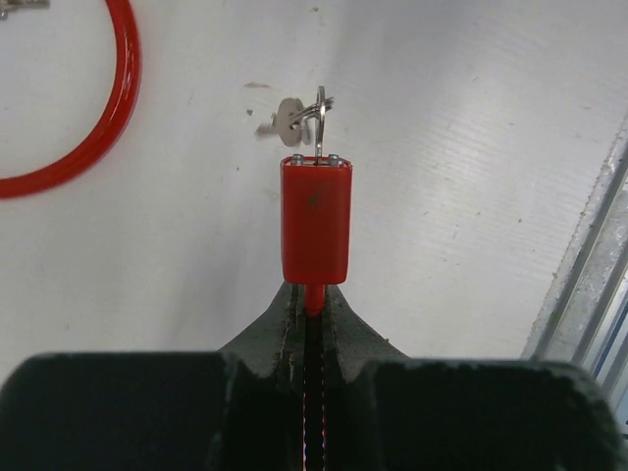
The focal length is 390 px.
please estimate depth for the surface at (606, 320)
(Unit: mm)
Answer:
276 mm
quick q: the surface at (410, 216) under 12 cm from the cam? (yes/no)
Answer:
No
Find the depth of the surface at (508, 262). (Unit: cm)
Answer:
26.2 cm
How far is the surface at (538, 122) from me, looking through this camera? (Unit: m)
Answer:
0.248 m
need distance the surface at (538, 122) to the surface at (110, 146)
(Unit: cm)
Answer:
27.1 cm
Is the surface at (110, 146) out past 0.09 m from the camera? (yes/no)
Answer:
Yes
